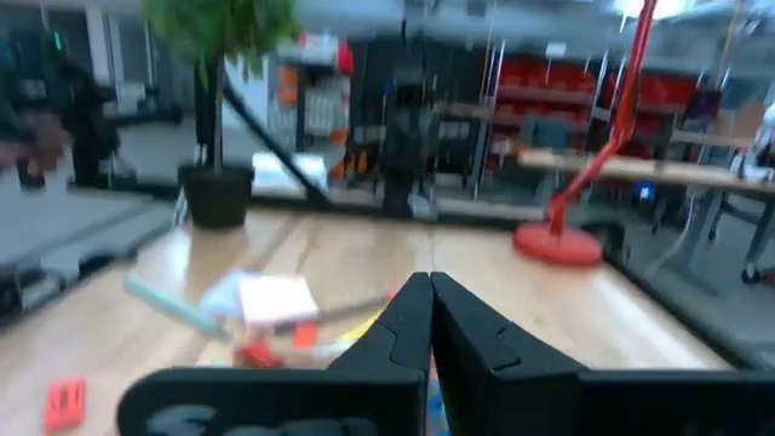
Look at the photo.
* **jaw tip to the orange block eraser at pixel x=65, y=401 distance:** 32.3 cm
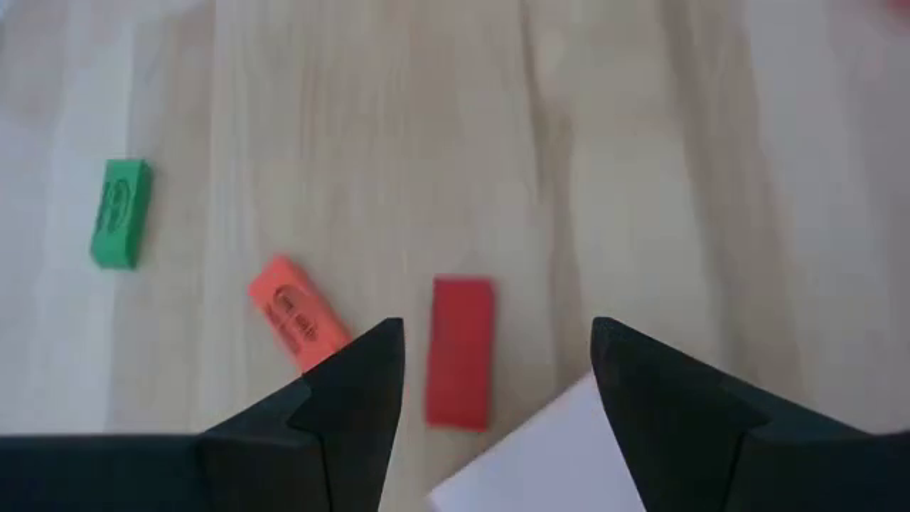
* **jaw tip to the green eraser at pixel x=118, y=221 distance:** 18.5 cm
